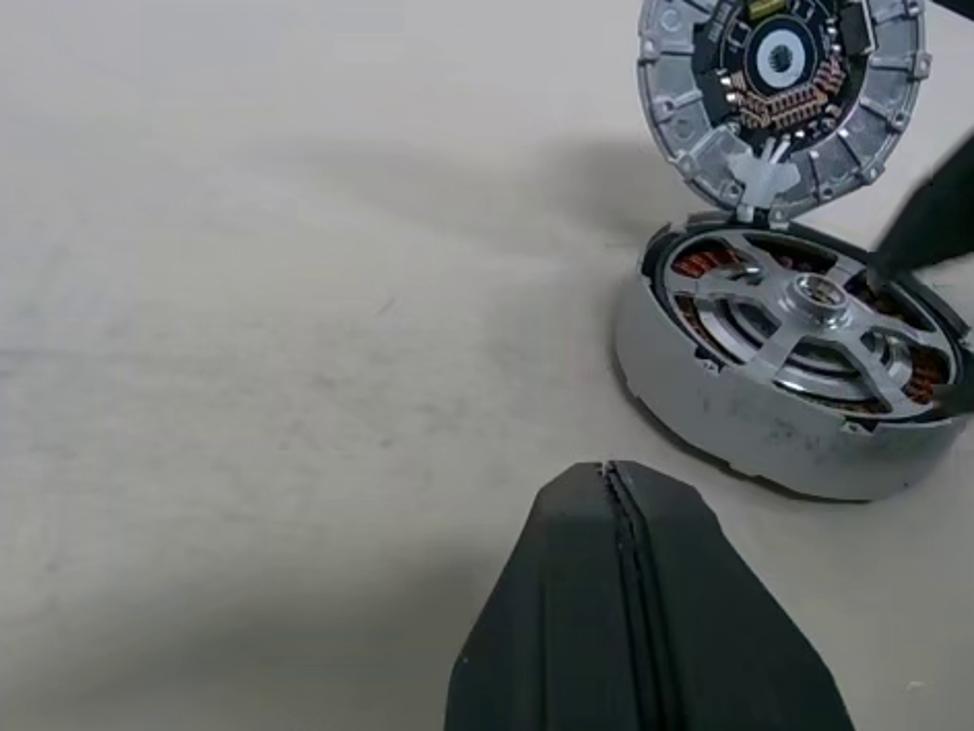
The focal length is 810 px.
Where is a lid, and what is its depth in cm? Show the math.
Pixel: (781, 60)
Edges: (638, 74), (925, 74)
Span in the image = 925 - 638 = 287 px
Real span ≈ 7.9 cm
Distance from the camera = focal length * real span / span in the image = 810 * 7.9 / 287 = 22.3 cm
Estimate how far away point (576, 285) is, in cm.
23.8
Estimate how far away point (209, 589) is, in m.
0.138
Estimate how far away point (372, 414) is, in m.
0.178
